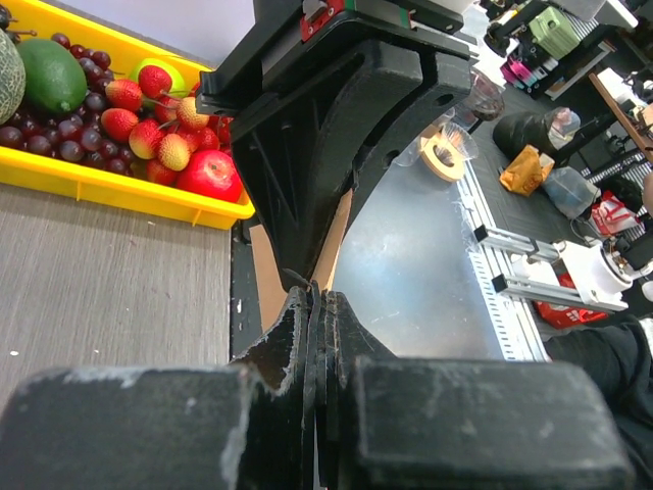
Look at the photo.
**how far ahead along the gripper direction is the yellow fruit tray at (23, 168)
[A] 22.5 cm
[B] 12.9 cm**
A

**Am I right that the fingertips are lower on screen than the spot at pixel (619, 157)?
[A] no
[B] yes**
B

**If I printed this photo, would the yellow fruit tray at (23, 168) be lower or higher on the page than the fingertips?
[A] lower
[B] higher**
B

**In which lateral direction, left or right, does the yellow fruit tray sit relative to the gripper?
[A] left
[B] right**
A

